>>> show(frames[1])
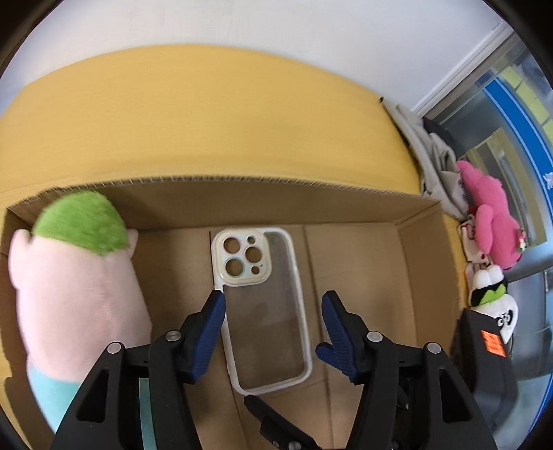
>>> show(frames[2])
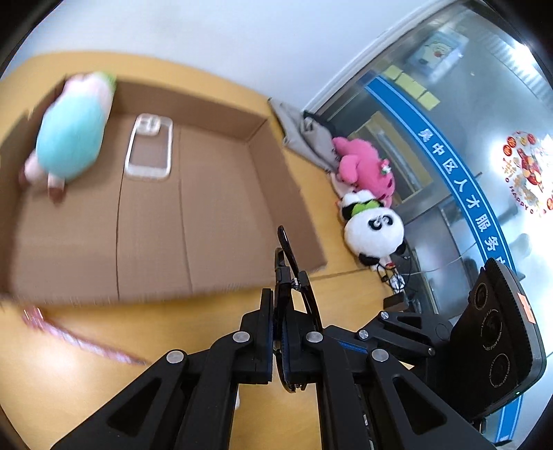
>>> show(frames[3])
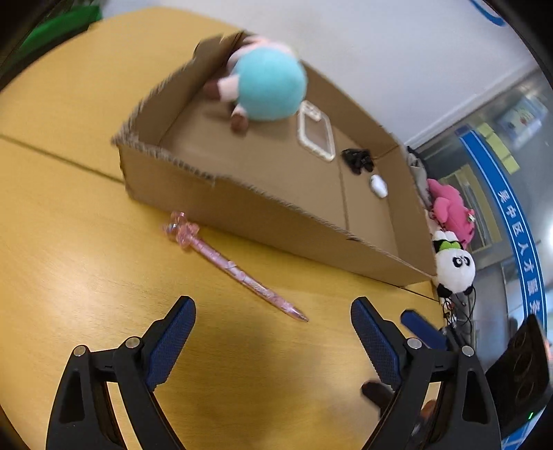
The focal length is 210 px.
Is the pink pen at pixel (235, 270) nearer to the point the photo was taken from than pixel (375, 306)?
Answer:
yes
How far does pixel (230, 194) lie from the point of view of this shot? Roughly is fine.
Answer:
5 in
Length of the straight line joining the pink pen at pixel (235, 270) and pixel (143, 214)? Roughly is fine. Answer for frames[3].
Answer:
4 in
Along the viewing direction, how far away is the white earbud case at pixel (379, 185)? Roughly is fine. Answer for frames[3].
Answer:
16 in
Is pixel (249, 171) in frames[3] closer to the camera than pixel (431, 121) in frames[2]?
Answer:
yes
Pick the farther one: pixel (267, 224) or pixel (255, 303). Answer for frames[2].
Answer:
pixel (267, 224)
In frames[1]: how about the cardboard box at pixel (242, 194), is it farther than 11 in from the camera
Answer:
no
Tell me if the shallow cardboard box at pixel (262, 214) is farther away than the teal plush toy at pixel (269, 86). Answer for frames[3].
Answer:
no
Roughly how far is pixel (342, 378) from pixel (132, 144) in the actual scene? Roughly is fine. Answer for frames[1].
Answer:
14 in
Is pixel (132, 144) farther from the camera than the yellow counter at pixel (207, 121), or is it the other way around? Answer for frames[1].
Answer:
the yellow counter at pixel (207, 121)
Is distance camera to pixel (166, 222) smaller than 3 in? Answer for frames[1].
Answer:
no
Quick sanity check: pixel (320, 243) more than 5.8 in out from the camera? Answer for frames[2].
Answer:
yes
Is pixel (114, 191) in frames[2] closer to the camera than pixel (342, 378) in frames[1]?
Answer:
no
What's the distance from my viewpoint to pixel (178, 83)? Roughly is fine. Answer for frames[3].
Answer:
6 in
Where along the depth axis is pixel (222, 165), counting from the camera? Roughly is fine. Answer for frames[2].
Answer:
15 in
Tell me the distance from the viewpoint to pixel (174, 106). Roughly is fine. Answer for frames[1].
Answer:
9 in
